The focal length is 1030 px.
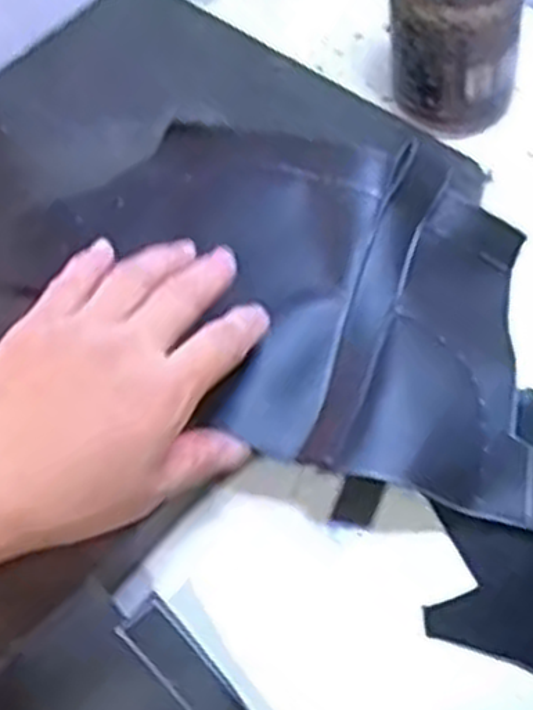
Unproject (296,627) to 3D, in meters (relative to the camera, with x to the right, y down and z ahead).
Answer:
(0.012, 0.112, 0.415)

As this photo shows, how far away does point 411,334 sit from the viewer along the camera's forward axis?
45.6 cm

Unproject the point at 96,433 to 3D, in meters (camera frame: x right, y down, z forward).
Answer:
(-0.058, 0.028, 0.361)

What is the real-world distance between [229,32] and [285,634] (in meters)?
0.340

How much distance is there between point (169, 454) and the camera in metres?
0.396

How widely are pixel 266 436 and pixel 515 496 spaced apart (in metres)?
0.108

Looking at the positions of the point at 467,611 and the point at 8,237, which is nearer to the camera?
the point at 467,611

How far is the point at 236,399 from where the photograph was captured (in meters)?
0.450

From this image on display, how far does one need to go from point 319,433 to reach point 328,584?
6.3 centimetres

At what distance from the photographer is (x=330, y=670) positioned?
404 mm

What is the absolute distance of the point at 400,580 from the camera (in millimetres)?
420

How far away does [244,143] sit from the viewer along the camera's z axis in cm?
50.4

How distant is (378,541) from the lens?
0.432 meters

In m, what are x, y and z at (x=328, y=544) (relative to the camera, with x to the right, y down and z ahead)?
(0.026, 0.081, 0.433)

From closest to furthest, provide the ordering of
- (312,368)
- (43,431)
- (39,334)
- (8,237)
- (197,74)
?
(43,431), (39,334), (312,368), (8,237), (197,74)

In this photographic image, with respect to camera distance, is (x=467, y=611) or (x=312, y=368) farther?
(x=312, y=368)

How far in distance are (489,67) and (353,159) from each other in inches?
3.66

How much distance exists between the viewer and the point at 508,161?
538 millimetres

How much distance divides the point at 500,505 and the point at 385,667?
3.23 inches

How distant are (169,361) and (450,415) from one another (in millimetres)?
128

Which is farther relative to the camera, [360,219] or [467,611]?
[360,219]

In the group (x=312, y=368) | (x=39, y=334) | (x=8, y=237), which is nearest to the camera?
(x=39, y=334)

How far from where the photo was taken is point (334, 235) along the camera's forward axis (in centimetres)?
47.8
